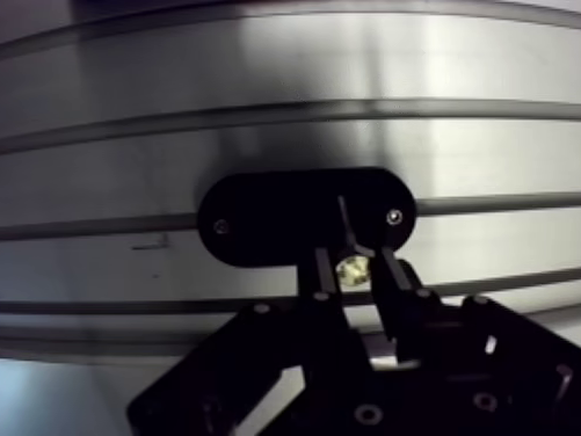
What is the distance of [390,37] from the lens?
0.19m

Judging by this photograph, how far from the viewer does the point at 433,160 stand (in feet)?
0.68

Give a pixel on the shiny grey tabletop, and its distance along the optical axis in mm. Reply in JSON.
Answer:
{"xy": [365, 71], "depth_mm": 192}

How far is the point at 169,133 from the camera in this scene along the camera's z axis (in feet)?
0.66

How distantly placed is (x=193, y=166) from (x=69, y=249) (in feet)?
0.28

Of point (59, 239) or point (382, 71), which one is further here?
point (59, 239)

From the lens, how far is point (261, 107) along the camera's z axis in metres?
0.20

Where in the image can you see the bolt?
[350, 271]

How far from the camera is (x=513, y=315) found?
0.12 metres

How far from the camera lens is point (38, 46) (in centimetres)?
18.4

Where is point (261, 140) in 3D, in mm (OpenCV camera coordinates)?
(-13, -35, 203)

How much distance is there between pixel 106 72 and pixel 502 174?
203 millimetres

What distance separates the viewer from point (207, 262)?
22.4 centimetres

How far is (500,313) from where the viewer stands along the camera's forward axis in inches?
4.94

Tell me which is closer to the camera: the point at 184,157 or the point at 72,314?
the point at 184,157

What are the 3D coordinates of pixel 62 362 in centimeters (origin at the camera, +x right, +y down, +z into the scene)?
(-13.8, 8.7, 23.4)

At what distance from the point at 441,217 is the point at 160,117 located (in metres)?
0.15

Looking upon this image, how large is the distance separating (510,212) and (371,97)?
10.0 centimetres

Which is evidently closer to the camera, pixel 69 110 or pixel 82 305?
pixel 69 110

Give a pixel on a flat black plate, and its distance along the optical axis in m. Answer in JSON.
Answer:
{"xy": [273, 215], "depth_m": 0.205}
